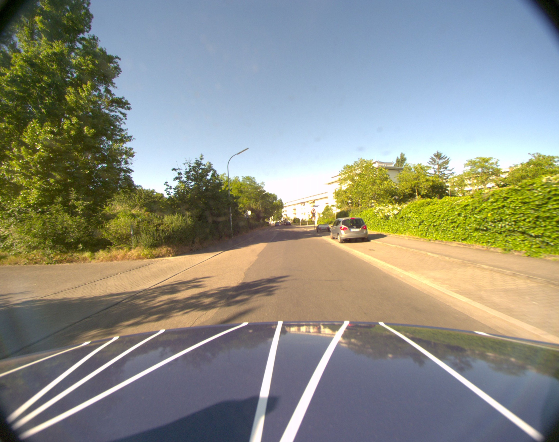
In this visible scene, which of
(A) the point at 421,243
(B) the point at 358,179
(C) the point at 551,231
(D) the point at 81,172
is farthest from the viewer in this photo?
(B) the point at 358,179

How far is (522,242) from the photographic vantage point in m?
5.91

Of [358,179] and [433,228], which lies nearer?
[433,228]

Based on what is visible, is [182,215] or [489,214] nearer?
[489,214]

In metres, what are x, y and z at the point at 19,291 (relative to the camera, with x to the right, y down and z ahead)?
(-7.49, 1.94, 5.62)

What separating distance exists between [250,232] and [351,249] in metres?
20.7

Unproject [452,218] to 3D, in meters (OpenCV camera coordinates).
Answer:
(7.35, -0.18, 8.41)

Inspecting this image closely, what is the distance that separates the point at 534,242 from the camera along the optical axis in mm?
5676

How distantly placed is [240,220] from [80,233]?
16157mm

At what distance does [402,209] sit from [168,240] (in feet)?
46.8

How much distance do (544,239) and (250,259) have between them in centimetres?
944

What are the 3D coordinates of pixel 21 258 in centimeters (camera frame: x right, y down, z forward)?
(-1250, 171, 945)

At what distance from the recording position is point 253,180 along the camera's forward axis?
51388 millimetres

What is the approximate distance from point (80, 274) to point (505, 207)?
47.9 feet

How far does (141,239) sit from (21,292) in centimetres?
435

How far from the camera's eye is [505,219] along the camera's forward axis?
6.09 m

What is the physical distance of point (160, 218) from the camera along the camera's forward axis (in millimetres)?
11768

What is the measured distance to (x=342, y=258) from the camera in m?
8.05

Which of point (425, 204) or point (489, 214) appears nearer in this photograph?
point (489, 214)

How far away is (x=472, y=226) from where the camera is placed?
738cm

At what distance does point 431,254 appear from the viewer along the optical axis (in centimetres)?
713

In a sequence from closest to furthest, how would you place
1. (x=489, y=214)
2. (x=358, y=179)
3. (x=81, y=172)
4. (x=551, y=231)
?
(x=551, y=231) < (x=489, y=214) < (x=81, y=172) < (x=358, y=179)

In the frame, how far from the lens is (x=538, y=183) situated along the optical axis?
555 centimetres
